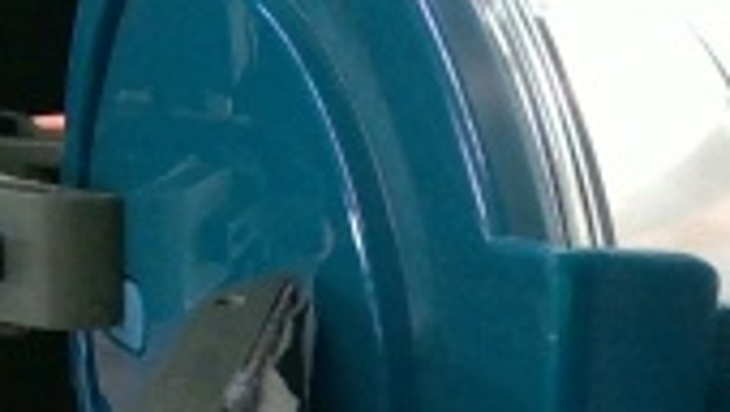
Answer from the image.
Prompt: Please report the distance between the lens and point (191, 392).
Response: 7.3 centimetres

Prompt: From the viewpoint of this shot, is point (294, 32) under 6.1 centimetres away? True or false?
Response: false

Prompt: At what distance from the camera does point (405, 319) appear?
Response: 8.8 centimetres

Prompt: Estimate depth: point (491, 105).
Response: 8.4 centimetres

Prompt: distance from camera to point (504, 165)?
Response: 8.1 centimetres

